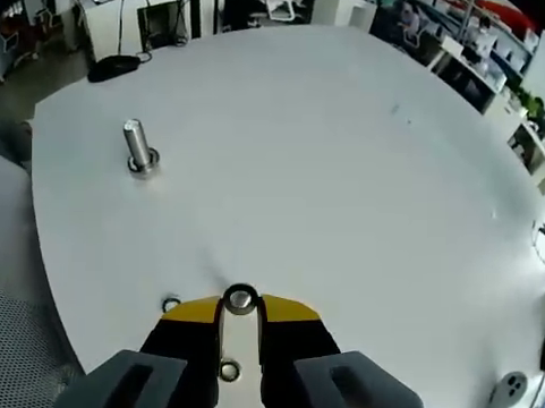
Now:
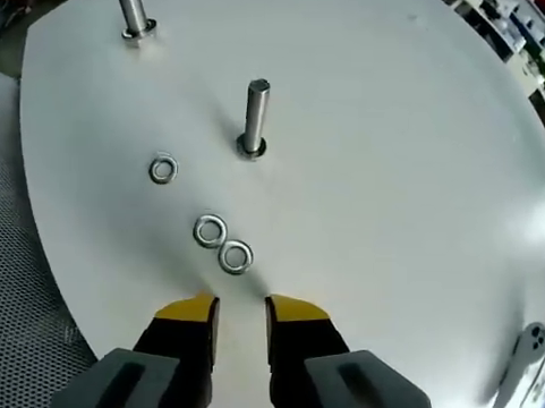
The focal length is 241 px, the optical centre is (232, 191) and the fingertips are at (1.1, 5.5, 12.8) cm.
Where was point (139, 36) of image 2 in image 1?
[145, 171]
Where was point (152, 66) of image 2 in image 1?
[158, 197]
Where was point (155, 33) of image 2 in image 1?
[159, 165]
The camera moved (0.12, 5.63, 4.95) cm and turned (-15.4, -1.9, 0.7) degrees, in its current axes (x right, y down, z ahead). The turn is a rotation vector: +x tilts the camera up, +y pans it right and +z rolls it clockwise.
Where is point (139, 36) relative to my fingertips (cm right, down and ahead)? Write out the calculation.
Match in image 1: (145, 171)
Lens distortion: too large to triangulate
Depth by eye ~ 17.5 cm
Right of the camera ~ -8.5 cm
Down from the camera ~ -14.2 cm
Offset = (right, down, depth) - fingertips = (-8.5, -14.2, 17.5) - (1.1, 5.5, 12.8) = (-9.6, -19.7, 4.7) cm
Between the fingers? no
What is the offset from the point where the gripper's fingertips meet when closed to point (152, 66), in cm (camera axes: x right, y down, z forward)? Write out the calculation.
Match in image 1: (158, 197)
Lens distortion: too large to triangulate
Depth by eye ~ 17.6 cm
Right of the camera ~ -6.8 cm
Down from the camera ~ -10.7 cm
Offset = (right, down, depth) - fingertips = (-6.8, -10.7, 17.6) - (1.1, 5.5, 12.8) = (-7.9, -16.2, 4.8) cm
Between the fingers? no
